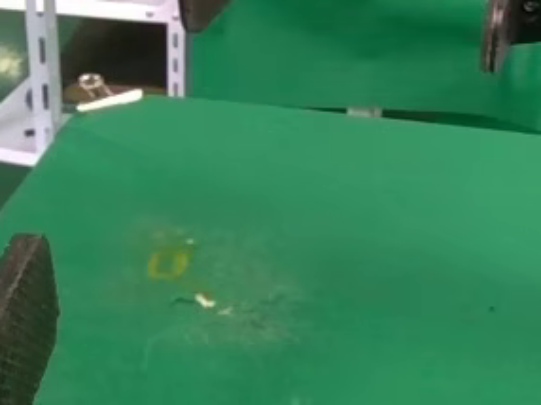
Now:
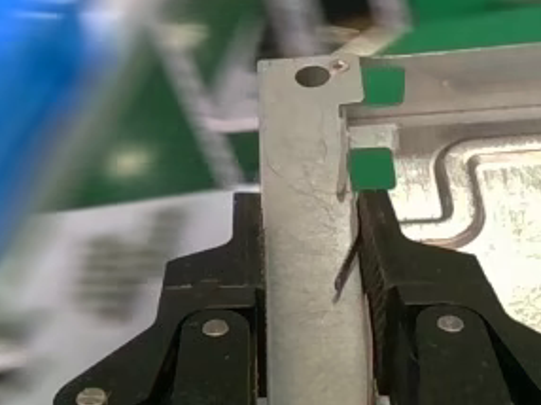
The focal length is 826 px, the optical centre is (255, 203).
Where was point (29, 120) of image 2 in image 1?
out of view
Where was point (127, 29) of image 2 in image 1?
out of view
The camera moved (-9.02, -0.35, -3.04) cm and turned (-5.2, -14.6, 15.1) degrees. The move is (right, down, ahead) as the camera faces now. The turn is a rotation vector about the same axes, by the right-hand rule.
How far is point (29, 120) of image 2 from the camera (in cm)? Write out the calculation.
Match in image 1: out of view, so can't triangulate
Depth ≈ 36.2 cm
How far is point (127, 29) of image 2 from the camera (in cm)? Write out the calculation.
Match in image 1: out of view, so can't triangulate
Depth ≈ 46.4 cm
